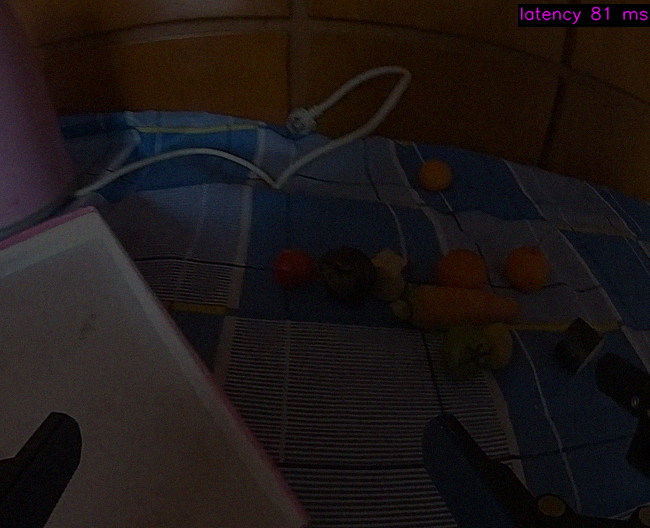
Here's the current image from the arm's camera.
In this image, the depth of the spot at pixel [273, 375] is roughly 22.8 centimetres.
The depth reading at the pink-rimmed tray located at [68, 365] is 20.5 centimetres.
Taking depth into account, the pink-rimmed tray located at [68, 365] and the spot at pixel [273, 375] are 12.5 centimetres apart.
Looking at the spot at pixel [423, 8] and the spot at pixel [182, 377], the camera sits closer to the spot at pixel [182, 377].
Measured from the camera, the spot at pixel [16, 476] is 5.9 centimetres away.
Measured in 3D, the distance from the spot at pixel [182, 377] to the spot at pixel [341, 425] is 9.2 centimetres.
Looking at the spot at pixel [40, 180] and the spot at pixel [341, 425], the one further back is the spot at pixel [40, 180].
